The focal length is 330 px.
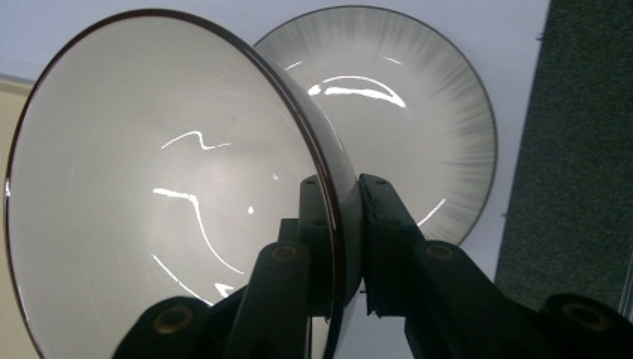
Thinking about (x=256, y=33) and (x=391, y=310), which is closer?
(x=391, y=310)

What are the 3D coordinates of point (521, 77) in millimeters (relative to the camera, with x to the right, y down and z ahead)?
(147, -73, 229)

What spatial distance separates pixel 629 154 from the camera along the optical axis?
82.1 cm

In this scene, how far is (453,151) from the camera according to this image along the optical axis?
216 millimetres

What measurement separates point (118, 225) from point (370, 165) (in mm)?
158

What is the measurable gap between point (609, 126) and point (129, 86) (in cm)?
108.4

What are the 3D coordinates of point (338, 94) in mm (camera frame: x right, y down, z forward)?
(16, -60, 231)

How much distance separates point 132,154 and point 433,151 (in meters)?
0.182

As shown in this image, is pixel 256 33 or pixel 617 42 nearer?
pixel 256 33

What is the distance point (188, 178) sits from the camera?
6.60 inches

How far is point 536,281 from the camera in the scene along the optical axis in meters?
0.846

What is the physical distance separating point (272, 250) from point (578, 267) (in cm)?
104.8

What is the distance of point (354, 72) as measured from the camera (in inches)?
8.98

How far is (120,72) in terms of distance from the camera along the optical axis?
12.6 cm

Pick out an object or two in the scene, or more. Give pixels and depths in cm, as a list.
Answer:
- bowl [170,186]: 16.9 cm

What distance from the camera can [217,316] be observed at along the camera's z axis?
0.200 feet

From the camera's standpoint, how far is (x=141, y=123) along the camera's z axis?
0.498ft

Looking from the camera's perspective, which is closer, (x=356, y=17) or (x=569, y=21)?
(x=356, y=17)
